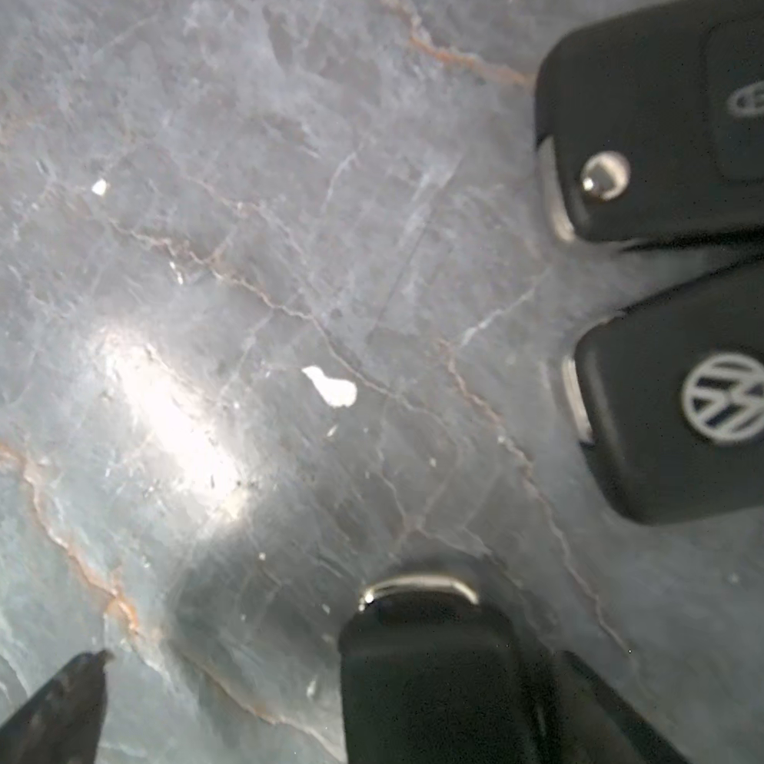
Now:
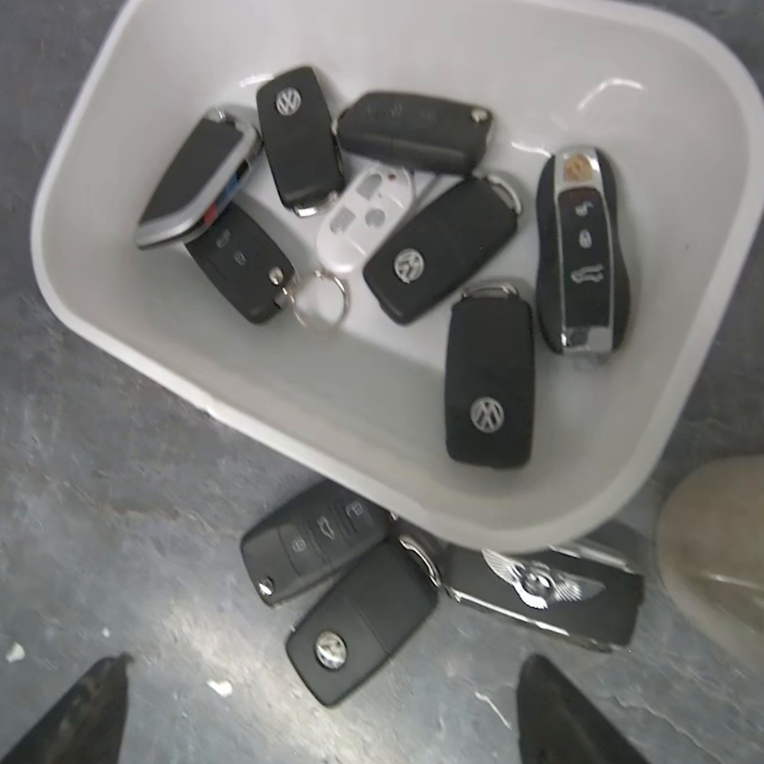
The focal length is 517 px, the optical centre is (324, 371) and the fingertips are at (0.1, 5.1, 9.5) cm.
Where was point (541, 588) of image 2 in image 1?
out of view
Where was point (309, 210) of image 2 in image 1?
out of view
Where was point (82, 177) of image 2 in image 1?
out of view
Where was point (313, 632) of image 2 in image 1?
[691, 340]
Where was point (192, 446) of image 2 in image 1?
out of view
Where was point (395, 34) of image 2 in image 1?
out of view
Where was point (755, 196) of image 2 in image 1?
out of view
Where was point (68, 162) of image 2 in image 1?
out of view
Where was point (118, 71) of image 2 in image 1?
out of view
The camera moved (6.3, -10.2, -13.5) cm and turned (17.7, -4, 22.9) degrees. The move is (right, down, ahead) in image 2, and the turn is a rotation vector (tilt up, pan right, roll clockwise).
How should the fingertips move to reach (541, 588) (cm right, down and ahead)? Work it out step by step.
Same point in image 1: out of view, so can't triangulate
Depth ≈ 18.8 cm
Right of the camera ≈ 7.9 cm
Down from the camera ≈ 7.4 cm
From the fingertips = (right, down, depth) − fingertips = (7.9, 7.4, 18.8) − (0.1, 5.1, 9.5) = (7.8, 2.3, 9.3) cm
Would closing now pinch that exact spot? no
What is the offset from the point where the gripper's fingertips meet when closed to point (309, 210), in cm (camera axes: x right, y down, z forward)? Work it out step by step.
Same point in image 1: out of view, so can't triangulate
Depth ≈ 24.3 cm
Right of the camera ≈ -0.7 cm
Down from the camera ≈ -7.1 cm
From the fingertips = (right, down, depth) − fingertips = (-0.7, -7.1, 24.3) − (0.1, 5.1, 9.5) = (-0.8, -12.2, 14.8) cm
Would closing now pinch that exact spot? no
